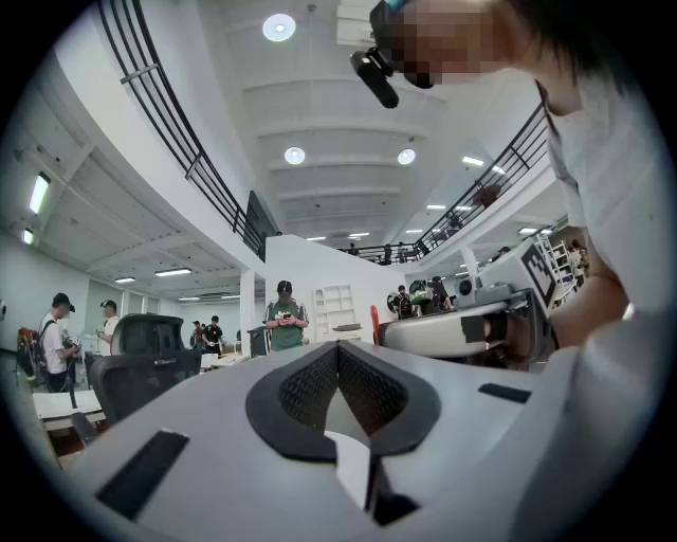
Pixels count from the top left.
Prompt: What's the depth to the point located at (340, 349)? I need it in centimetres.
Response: 10 cm.

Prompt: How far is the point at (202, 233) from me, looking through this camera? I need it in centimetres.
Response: 180 cm.

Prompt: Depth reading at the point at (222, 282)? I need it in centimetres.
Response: 430 cm.

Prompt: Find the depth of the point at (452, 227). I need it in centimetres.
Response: 473 cm.

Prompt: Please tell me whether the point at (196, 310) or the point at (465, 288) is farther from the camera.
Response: The point at (196, 310).

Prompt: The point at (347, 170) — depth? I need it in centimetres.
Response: 460 cm.

